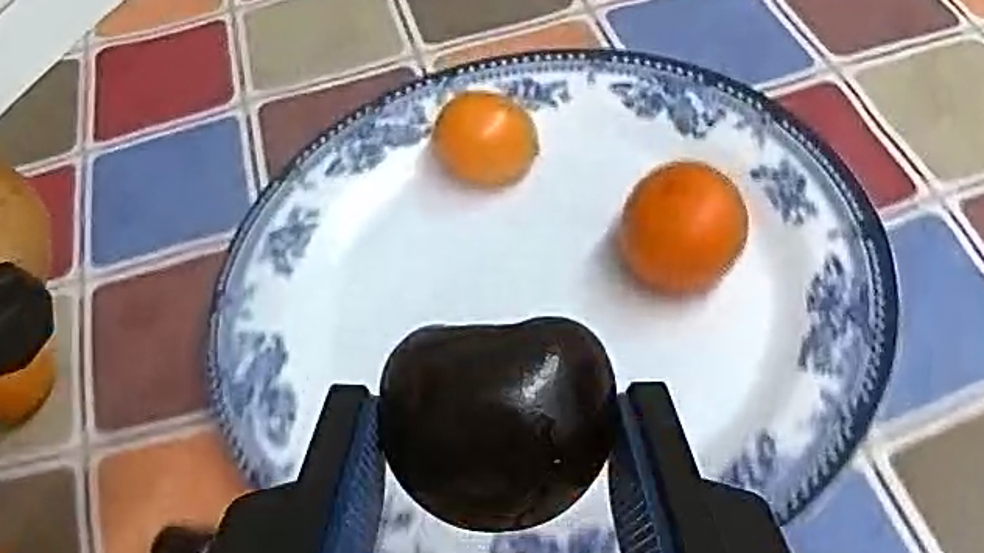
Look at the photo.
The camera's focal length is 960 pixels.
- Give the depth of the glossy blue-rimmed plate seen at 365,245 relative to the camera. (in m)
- 0.33 m
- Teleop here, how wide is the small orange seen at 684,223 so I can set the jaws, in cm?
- 4 cm
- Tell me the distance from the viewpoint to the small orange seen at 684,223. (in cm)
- 28 cm
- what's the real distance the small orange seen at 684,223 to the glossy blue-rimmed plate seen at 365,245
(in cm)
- 11 cm
